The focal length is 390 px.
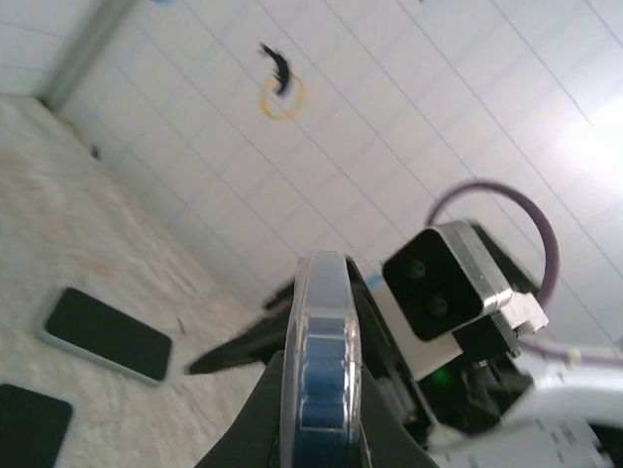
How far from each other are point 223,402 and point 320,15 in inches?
23.02

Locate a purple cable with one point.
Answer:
[528, 207]

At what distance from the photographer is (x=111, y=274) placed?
1.677 feet

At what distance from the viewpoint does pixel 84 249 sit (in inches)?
19.87

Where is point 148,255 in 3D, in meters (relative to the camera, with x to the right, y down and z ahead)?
(-0.249, 0.032, 0.589)

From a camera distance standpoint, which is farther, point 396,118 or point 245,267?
point 245,267

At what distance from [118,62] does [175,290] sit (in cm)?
40.8

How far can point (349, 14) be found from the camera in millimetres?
597

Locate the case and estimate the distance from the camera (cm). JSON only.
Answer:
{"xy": [321, 265], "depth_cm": 9.4}

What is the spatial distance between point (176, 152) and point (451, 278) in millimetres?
639

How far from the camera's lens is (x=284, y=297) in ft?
0.77

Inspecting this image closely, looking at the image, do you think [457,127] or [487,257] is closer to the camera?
[487,257]

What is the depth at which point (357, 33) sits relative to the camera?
60.3cm

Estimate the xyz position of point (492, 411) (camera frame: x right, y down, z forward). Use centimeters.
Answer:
(12.9, 12.6, 27.3)

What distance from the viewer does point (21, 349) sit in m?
0.36

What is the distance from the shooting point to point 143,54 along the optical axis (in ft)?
2.15

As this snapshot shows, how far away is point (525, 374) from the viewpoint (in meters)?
0.30

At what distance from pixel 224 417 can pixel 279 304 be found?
0.34 metres

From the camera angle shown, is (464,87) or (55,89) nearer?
(464,87)
